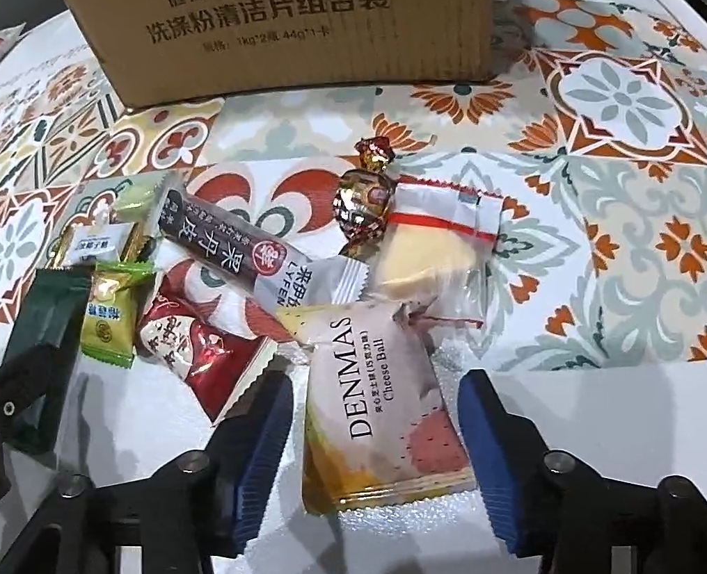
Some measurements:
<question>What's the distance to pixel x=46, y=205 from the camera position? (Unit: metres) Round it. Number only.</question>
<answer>0.22</answer>
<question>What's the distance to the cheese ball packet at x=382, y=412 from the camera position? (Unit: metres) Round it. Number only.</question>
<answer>0.11</answer>
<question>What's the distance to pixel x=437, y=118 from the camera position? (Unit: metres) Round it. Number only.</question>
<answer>0.19</answer>
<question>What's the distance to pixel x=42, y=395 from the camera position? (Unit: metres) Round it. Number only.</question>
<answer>0.14</answer>
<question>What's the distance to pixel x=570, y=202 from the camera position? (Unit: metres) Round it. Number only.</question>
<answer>0.16</answer>
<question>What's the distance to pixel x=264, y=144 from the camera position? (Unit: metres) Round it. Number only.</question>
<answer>0.20</answer>
